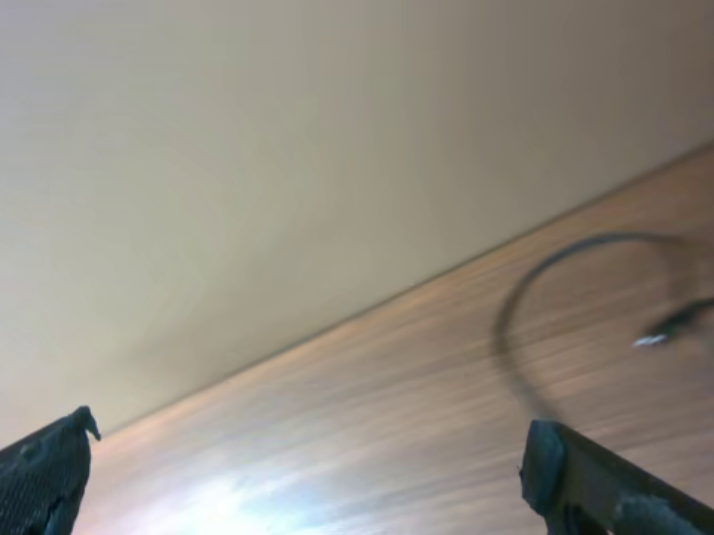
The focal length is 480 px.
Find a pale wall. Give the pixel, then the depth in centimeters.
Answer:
(x=214, y=164), 43.0 centimetres
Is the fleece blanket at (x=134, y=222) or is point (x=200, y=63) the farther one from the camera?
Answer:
I can't find the fleece blanket in this picture.
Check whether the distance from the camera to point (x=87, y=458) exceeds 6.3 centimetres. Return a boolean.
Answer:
true
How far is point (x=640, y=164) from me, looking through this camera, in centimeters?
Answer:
approx. 54.2 centimetres
